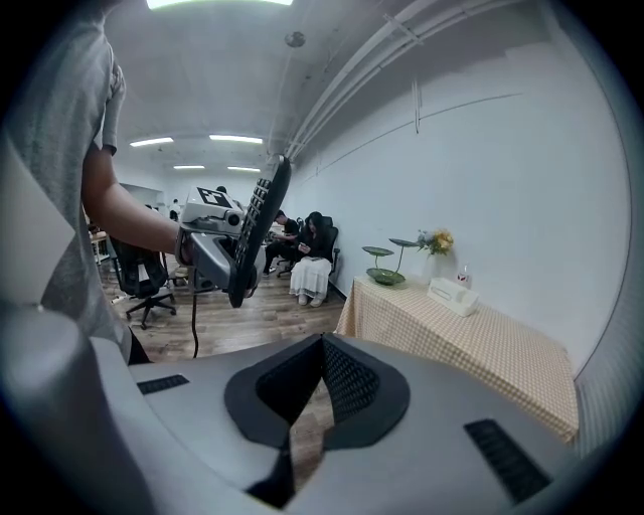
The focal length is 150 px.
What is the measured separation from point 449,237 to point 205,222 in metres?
1.090

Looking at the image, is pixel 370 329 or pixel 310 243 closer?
pixel 370 329

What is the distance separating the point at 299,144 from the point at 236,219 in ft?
11.998

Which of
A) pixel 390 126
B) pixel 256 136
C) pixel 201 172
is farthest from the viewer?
pixel 201 172

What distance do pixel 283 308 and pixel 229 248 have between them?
1716 mm

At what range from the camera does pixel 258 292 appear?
6.778ft

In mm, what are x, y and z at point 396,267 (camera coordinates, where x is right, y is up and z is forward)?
(705, -67, 1324)

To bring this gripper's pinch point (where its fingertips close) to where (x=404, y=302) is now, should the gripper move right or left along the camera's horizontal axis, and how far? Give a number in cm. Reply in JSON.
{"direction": "right", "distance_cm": 40.3}

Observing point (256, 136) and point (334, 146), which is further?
point (256, 136)

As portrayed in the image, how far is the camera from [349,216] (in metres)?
2.042

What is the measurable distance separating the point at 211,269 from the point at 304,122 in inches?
119.56

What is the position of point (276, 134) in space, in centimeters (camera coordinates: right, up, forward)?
(-109.8, 308.3, 301.7)

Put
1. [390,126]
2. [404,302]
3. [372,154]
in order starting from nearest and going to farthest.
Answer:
[404,302] < [390,126] < [372,154]

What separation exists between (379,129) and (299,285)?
2.138m

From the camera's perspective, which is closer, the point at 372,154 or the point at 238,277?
the point at 238,277

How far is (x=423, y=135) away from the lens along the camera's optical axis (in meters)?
0.939

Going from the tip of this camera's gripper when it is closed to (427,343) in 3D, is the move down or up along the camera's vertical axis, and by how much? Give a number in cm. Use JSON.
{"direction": "down", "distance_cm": 27.1}

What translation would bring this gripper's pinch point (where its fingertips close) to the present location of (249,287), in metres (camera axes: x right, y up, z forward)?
(-0.071, 0.024, 0.047)

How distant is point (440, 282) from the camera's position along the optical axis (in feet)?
2.417

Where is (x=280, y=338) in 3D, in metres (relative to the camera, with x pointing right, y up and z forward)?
(-0.376, -0.725, 1.285)

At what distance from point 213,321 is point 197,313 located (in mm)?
269

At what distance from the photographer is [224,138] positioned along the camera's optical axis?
2525 millimetres

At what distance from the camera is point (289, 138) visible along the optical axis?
304.1cm

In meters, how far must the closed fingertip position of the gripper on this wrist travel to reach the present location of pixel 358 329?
0.924

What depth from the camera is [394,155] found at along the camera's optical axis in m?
1.258

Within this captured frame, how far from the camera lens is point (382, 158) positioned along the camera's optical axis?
141.2 cm

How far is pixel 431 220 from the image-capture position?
1003 millimetres
